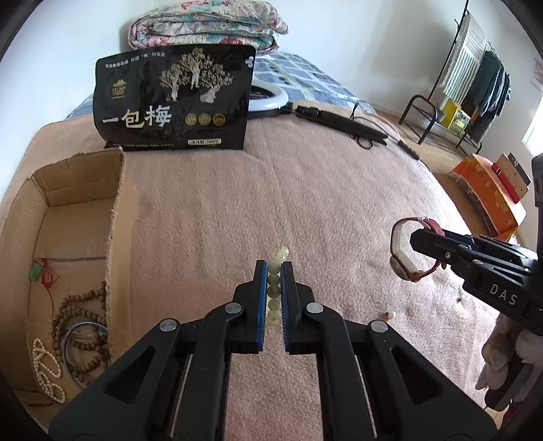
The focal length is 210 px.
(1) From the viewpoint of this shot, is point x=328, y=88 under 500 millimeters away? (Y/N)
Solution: N.
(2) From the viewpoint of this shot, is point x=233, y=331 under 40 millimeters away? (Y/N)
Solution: N.
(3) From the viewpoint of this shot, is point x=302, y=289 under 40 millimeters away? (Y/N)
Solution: N.
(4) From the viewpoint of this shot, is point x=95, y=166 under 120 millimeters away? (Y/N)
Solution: N.
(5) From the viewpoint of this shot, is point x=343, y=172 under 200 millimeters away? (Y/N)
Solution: N.
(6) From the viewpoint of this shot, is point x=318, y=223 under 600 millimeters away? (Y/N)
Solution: Y.
